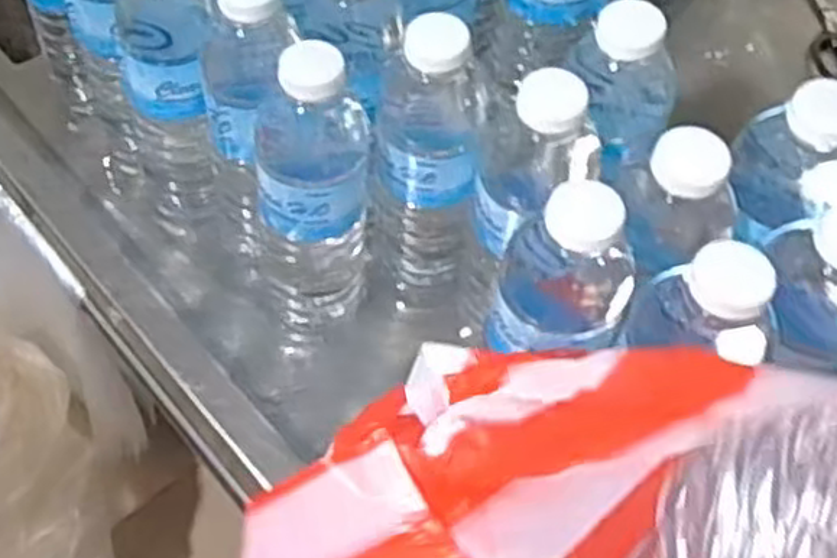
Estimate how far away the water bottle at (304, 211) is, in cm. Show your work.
Endpoints: (308, 38), (308, 346)
Actual size ≈ 16.8 cm
Size in the image = 346 - 38 = 308 px
Focal length ≈ 970 px
Distance = focal length × actual size / size in the image = 970 × 16.8 / 308 = 52.9 cm
